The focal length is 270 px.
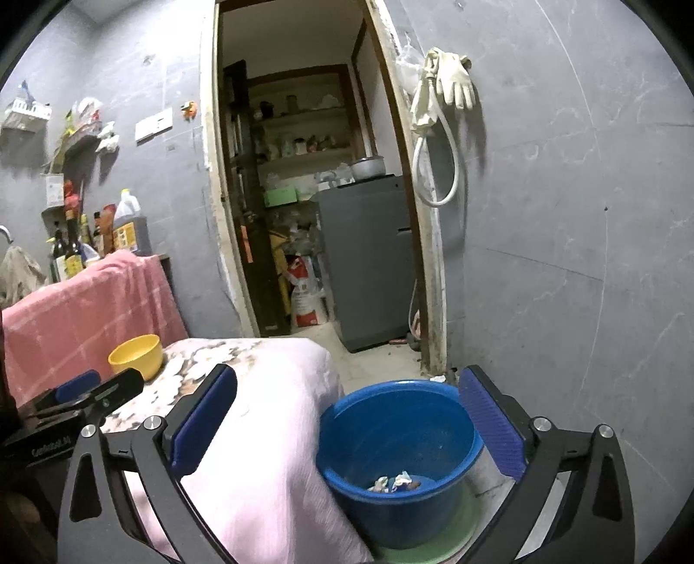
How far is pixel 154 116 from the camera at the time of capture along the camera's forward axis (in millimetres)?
642

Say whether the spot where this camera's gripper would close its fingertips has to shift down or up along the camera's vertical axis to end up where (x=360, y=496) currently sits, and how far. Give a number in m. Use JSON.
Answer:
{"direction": "down", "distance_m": 0.211}

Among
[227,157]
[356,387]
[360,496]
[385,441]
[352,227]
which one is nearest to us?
[360,496]

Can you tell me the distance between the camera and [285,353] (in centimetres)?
46.1

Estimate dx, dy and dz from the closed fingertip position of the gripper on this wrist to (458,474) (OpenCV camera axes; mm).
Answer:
(138, 189, 117)

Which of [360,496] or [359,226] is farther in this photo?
[359,226]

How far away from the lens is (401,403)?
1.565 ft

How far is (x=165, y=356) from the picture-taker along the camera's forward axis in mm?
491

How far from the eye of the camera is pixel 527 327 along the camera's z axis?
614 mm

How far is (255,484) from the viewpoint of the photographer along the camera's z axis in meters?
0.211

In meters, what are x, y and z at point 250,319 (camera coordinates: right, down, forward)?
(-0.336, 0.109, 0.920)

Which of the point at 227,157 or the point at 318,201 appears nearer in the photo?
the point at 227,157

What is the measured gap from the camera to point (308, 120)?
185.8 centimetres

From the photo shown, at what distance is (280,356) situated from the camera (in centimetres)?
44.8

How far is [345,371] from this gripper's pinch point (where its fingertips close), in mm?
1198

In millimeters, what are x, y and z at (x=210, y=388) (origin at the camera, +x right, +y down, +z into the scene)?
(-52, 38, 89)

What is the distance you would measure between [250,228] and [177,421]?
1.639 m

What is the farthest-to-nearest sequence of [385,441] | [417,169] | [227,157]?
[227,157]
[417,169]
[385,441]

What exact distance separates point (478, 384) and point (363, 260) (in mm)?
1190

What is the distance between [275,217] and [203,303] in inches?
47.77

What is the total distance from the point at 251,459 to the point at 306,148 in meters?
2.140

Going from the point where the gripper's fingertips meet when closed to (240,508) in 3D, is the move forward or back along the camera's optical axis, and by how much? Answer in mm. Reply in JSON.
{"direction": "forward", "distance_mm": 53}

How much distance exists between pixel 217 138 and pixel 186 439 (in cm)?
98.1

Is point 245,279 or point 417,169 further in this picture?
point 245,279

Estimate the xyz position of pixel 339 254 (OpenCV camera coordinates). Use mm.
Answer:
(-22, -162, 1241)

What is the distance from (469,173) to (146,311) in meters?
1.073

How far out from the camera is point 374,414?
0.477 metres
